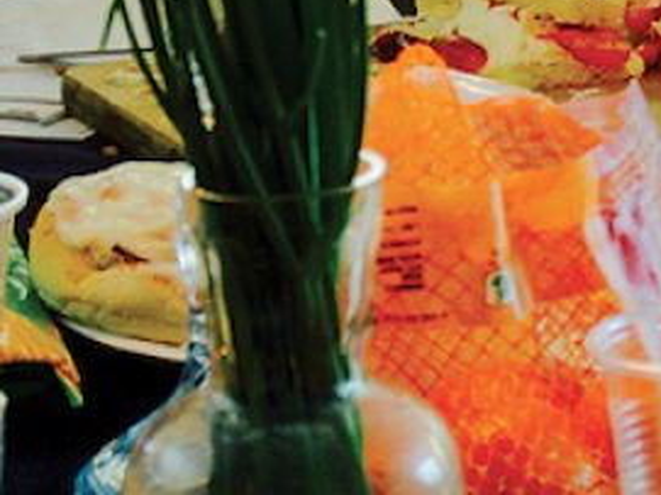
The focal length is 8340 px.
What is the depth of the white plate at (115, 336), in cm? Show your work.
Edges: (59, 324), (187, 338)
Physical span ~ 4.9 cm
Span in pixels = sqrt((187 - 59)**2 + (338 - 324)**2) = 129 px
Distance from the camera = focal length * physical span / span in pixels = 8340 * 4.9 / 129 = 316.8 cm
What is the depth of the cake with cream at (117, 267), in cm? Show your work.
Edges: (124, 161), (124, 340)
Physical span ~ 6.8 cm
Span in pixels = 340 - 161 = 179 px
Distance from the camera = focal length * physical span / span in pixels = 8340 * 6.8 / 179 = 316.8 cm
